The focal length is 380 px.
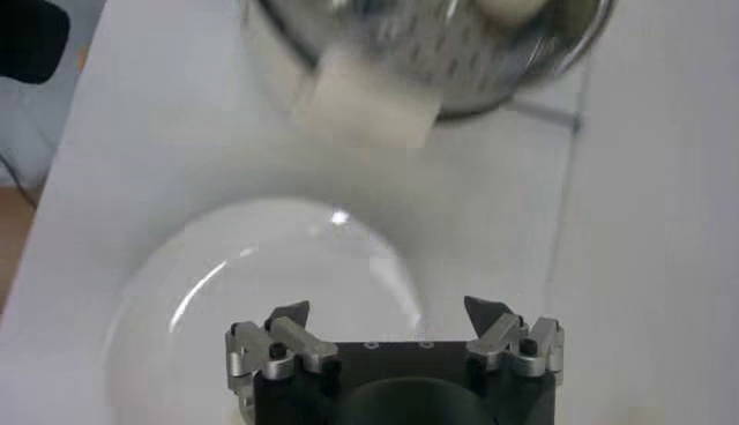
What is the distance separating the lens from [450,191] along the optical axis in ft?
1.61

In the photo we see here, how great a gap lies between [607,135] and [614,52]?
0.13 m

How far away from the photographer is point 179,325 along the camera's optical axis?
0.38m

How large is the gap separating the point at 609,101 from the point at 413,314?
416 millimetres

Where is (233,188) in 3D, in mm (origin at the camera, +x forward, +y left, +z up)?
(401, 146, 32)

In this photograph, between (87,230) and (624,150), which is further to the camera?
(624,150)

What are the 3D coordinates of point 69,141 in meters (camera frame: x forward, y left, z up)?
(0.355, 0.285, 0.074)

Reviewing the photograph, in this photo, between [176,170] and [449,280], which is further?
[449,280]

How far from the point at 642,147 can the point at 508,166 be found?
0.16 metres

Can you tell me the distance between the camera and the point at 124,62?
372mm

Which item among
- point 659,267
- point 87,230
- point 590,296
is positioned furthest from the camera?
point 590,296

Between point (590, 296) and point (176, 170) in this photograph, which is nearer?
point (176, 170)

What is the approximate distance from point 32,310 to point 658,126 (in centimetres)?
70.4

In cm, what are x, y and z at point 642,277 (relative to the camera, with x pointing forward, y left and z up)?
(44.2, -31.7, -6.8)

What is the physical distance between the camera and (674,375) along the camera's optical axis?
15.38 inches

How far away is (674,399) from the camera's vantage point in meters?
0.39

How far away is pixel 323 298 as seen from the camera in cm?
42.5

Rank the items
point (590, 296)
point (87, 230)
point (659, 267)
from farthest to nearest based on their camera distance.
point (590, 296) → point (659, 267) → point (87, 230)

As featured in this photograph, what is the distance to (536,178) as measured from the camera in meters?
0.54

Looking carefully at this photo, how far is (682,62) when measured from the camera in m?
0.46

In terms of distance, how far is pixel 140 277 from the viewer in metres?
0.35

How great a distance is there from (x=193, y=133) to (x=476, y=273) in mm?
374

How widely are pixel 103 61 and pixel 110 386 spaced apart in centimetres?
31.0
